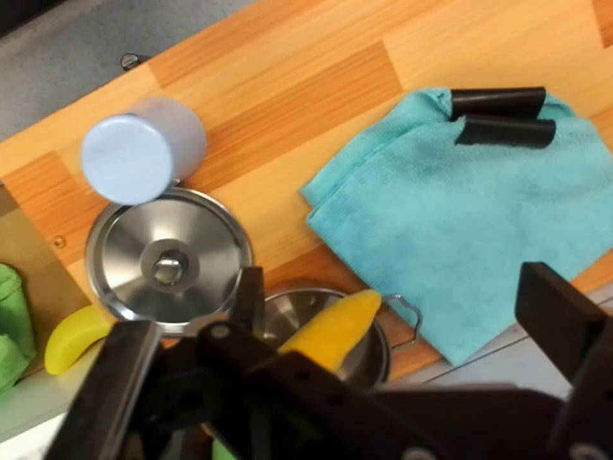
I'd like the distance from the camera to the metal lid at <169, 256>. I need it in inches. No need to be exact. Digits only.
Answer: 11
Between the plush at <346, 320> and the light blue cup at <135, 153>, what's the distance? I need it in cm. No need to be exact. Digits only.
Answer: 14
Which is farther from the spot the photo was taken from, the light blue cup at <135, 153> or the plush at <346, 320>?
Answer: plush
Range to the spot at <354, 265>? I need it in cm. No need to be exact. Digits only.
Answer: 28
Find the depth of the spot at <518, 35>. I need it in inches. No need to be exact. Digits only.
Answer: 10
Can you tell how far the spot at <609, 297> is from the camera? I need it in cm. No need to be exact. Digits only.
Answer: 29
